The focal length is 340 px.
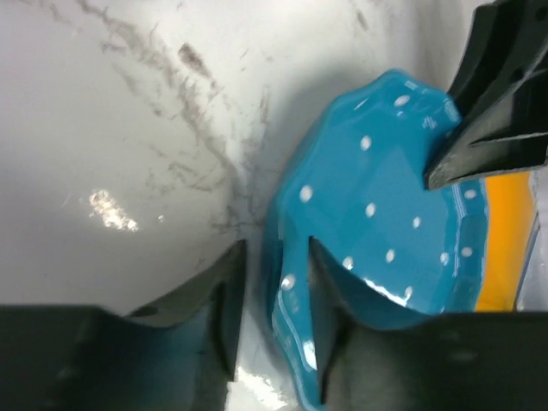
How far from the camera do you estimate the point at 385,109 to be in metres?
0.20

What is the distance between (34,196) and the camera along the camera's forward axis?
0.10 m

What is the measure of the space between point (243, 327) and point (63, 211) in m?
0.09

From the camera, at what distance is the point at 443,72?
295mm

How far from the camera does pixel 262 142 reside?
160 mm

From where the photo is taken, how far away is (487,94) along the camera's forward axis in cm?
20.5

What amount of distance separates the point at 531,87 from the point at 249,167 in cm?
17.9

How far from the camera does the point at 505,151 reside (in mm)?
220

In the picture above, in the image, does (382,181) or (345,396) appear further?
(382,181)

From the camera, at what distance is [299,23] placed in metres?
0.17

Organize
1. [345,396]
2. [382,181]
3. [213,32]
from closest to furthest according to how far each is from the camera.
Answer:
[345,396] < [213,32] < [382,181]

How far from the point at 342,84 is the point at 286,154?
0.206 feet

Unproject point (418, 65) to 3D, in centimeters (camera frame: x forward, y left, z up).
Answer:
(26.3, -11.4, 11.0)

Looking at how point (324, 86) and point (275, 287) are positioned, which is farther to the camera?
point (324, 86)

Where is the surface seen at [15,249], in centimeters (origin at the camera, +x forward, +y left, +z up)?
(9.9, 7.6, -1.3)

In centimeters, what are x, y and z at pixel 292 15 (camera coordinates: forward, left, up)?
(17.0, -0.9, 9.6)

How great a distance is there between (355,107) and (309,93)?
2.6 cm

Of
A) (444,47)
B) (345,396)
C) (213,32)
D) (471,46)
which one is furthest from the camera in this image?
(444,47)

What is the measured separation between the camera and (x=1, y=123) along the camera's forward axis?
0.10 metres

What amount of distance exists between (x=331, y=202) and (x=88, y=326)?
0.15 metres

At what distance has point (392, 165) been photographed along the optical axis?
20.8 cm

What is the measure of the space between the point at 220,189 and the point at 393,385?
0.367 ft

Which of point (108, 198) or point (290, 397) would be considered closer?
point (108, 198)
